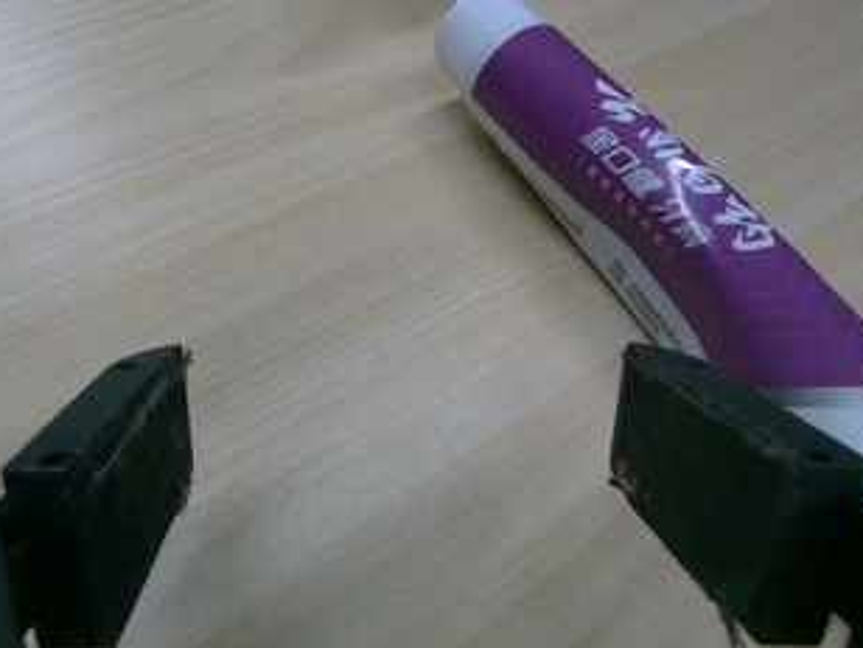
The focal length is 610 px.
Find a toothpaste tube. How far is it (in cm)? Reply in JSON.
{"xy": [729, 301], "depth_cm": 12.0}
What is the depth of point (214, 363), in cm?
13.3
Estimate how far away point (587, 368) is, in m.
0.139
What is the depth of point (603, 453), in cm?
12.7
